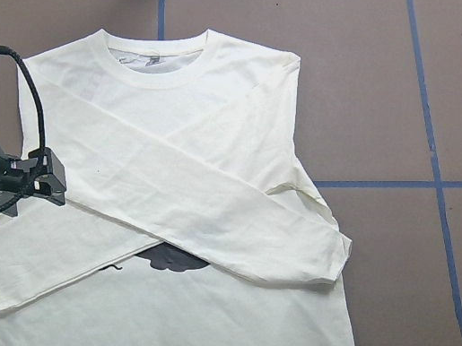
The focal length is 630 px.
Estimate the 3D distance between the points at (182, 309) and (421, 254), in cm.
33.8
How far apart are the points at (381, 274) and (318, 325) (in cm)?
11.9
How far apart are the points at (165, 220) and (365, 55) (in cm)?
42.5
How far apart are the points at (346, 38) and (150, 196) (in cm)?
41.6
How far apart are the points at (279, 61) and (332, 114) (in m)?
0.118
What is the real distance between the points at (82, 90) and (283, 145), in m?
0.313
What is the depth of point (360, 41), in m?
0.986
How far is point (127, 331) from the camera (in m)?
0.819
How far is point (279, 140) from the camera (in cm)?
90.8
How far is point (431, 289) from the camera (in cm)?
85.1
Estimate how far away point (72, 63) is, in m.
0.970
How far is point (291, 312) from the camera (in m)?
0.825
